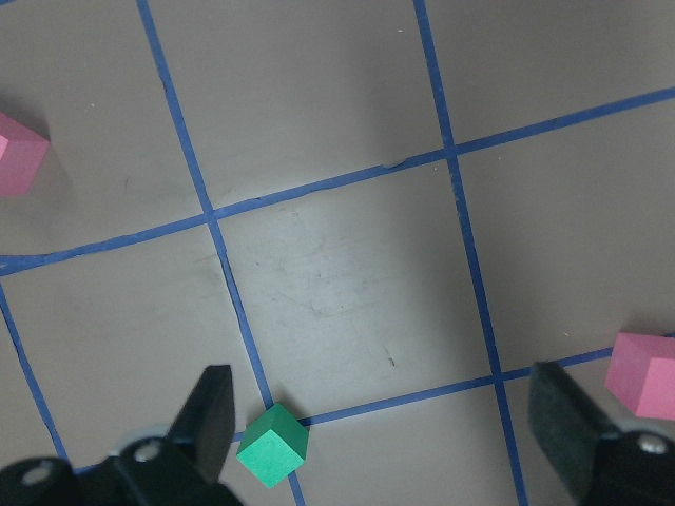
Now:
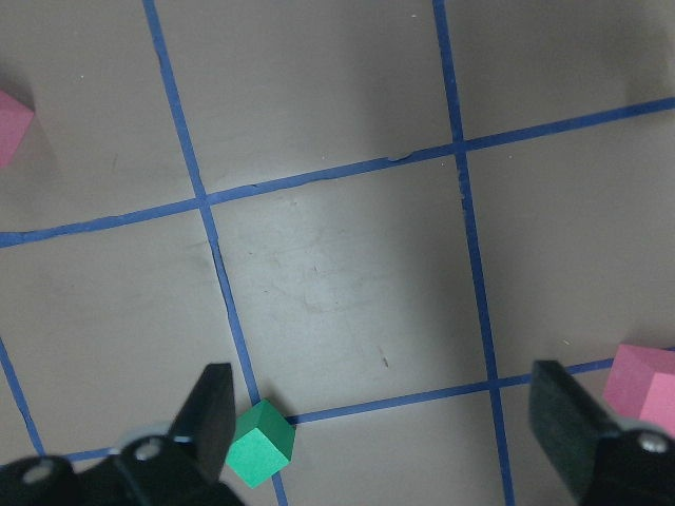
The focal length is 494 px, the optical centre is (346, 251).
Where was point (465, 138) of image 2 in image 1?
[455, 143]
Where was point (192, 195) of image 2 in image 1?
[200, 211]
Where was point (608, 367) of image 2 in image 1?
[608, 356]
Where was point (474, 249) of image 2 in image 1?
[470, 248]
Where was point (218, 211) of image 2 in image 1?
[225, 225]
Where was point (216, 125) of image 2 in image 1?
[220, 144]
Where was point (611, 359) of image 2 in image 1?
[610, 348]
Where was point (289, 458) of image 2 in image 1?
[304, 458]
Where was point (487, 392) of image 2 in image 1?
[492, 386]
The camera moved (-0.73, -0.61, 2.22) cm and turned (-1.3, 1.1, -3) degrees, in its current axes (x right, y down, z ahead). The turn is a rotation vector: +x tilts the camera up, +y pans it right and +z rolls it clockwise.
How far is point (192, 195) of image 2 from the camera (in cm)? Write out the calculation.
Same point in image 1: (200, 211)
Lens distortion: small
Without the rotation = (200, 211) rotated by (1.3, -1.1, 3) degrees = (192, 192)
Disparity in y = 192 - 195 = -3 px, too small to triangulate
Depth by eye ≈ 45.7 cm
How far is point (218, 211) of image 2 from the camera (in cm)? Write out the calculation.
Same point in image 1: (225, 225)
Lens distortion: small
Without the rotation = (225, 225) rotated by (1.3, -1.1, 3) degrees = (217, 207)
Disparity in y = 207 - 211 = -4 px, too small to triangulate
Depth by eye ≈ 46.0 cm
